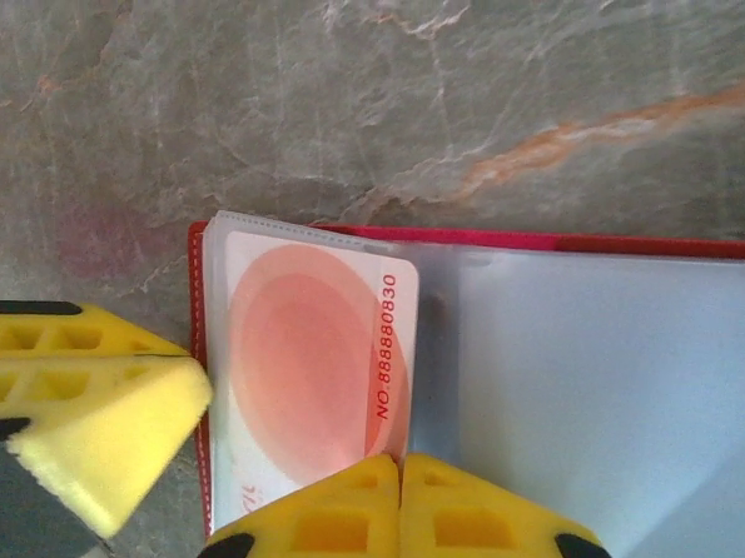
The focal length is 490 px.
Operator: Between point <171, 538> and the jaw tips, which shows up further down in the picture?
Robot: In the picture, point <171, 538> appears further down.
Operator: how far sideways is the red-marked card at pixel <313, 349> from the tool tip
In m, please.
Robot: Close to 0.019m to the left.
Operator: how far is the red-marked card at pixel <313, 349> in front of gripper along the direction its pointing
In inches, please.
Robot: 0.7in along the approach axis.
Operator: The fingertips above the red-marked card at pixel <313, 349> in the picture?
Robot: No.
